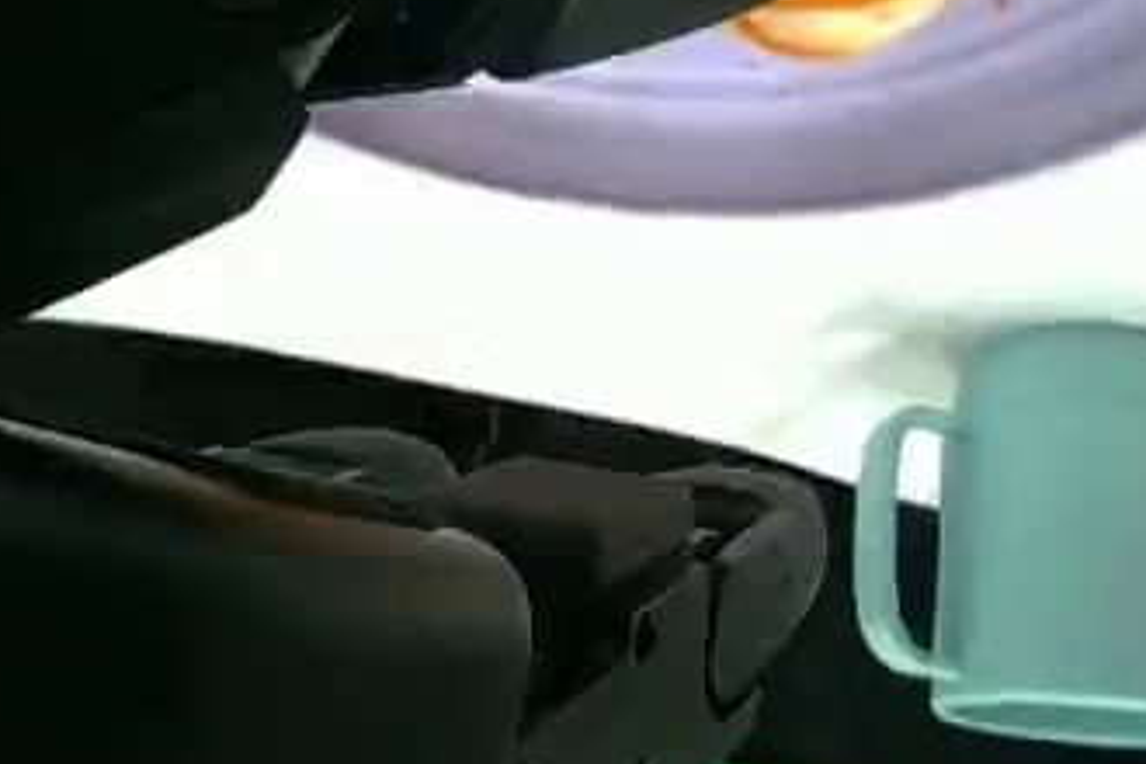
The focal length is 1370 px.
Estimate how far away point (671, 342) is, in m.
0.40
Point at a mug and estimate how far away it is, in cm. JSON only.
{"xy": [1092, 612], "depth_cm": 31.8}
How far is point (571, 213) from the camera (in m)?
0.33
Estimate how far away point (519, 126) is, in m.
0.26
